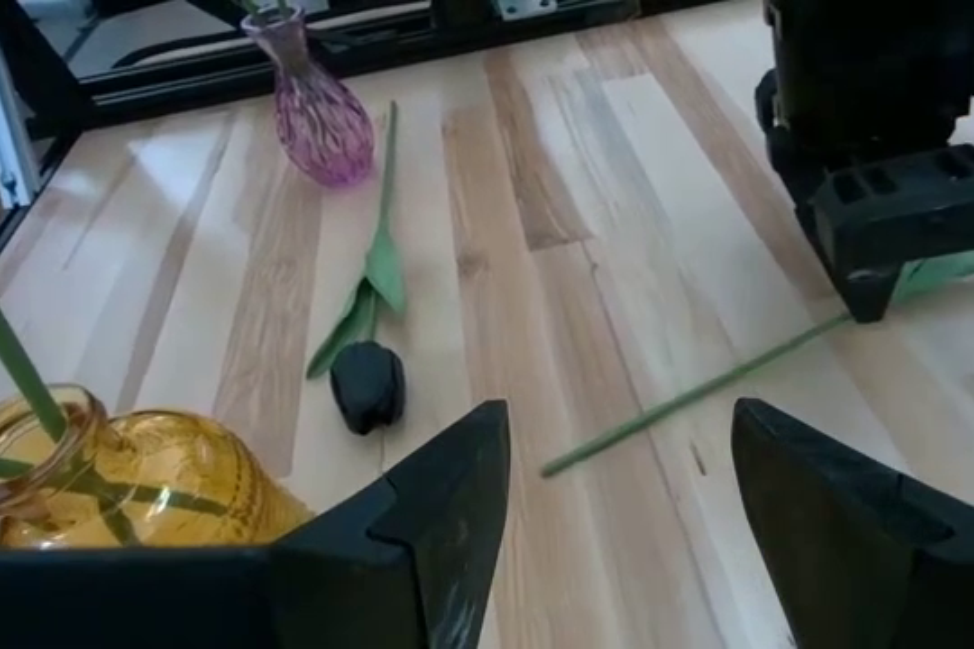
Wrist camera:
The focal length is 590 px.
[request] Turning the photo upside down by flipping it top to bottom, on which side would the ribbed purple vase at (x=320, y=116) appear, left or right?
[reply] left
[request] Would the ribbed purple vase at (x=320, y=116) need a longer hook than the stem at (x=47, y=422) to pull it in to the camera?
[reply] yes
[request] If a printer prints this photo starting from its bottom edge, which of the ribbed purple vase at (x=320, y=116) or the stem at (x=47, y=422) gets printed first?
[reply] the stem
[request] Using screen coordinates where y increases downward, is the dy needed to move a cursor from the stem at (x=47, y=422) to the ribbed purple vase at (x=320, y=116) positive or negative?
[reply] negative
